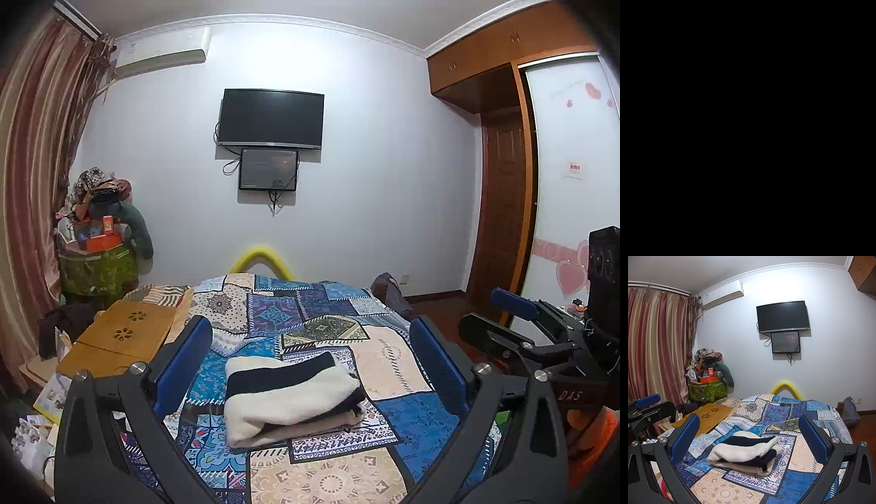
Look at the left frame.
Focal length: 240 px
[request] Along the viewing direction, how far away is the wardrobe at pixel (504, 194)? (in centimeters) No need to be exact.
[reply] 167 centimeters
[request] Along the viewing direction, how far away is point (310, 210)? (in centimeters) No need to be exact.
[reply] 175 centimeters
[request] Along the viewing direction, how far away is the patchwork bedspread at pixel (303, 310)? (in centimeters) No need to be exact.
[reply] 87 centimeters
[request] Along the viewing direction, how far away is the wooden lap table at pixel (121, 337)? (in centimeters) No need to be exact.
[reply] 57 centimeters
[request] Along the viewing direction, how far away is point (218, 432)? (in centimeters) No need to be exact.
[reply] 32 centimeters
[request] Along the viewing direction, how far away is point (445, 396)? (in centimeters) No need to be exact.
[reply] 7 centimeters
